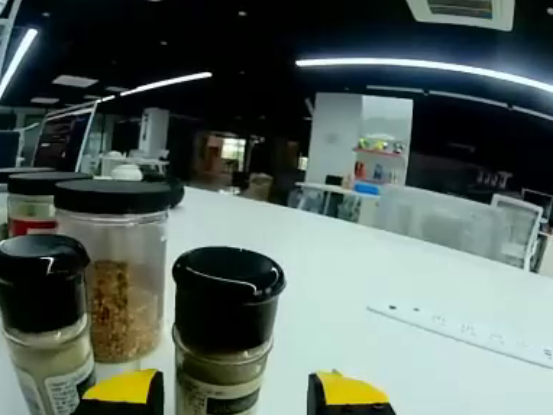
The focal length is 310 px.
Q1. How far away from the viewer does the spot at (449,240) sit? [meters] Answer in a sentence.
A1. From the viewpoint of this photo, the spot at (449,240) is 0.850 meters away.

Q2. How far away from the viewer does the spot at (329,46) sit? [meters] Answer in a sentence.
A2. From the viewpoint of this photo, the spot at (329,46) is 3.413 meters away.

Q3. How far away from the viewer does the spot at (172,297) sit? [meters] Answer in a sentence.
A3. From the viewpoint of this photo, the spot at (172,297) is 0.295 meters away.

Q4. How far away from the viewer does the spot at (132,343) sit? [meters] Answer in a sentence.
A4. From the viewpoint of this photo, the spot at (132,343) is 0.182 meters away.

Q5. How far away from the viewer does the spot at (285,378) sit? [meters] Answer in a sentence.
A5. From the viewpoint of this photo, the spot at (285,378) is 0.196 meters away.

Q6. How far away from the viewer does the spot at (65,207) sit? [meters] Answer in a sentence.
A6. From the viewpoint of this photo, the spot at (65,207) is 0.162 meters away.

